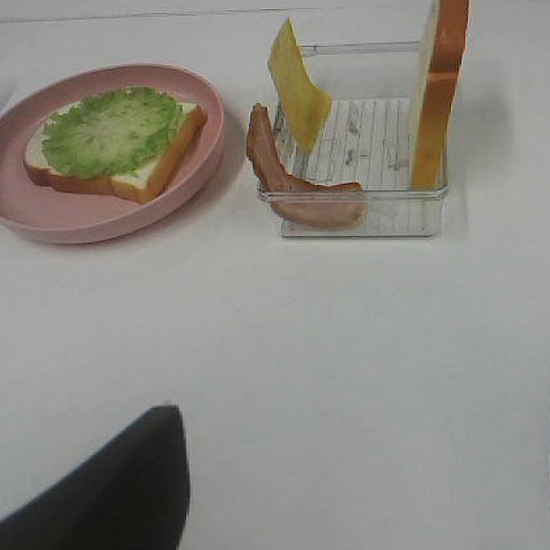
1. If the image is revealed gradually from the bottom up, which of the bacon strip seen at (301, 193) or the upright bread slice seen at (445, 77) appears last?
the upright bread slice
2. Of the upright bread slice seen at (445, 77) and the bacon strip seen at (301, 193), how many sit further right in the photo than the bacon strip seen at (301, 193): one or none?
one
3. To move the upright bread slice seen at (445, 77) away from the middle of the image, do I slide it left or right?
right
